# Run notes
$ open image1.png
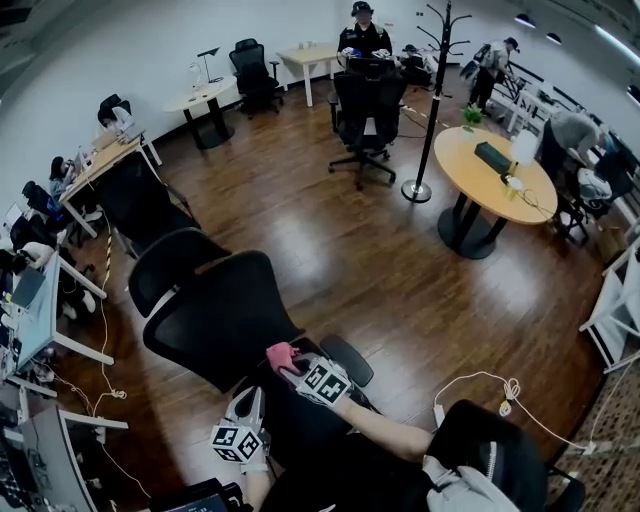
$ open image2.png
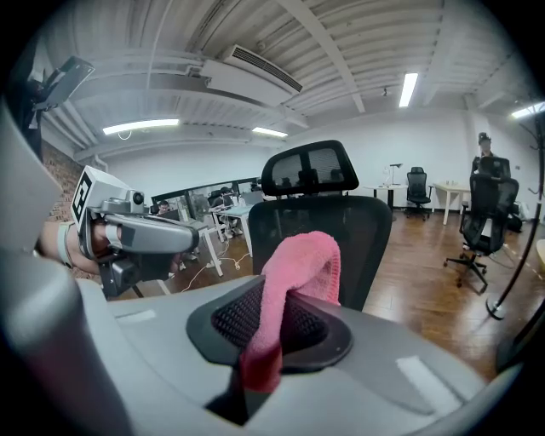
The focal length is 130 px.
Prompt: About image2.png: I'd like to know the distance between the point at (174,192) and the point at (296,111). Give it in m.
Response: 3.74

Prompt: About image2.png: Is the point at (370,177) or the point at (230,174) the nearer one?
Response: point at (370,177)

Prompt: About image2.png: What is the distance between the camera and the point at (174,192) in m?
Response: 2.64

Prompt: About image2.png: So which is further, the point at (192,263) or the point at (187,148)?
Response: point at (187,148)

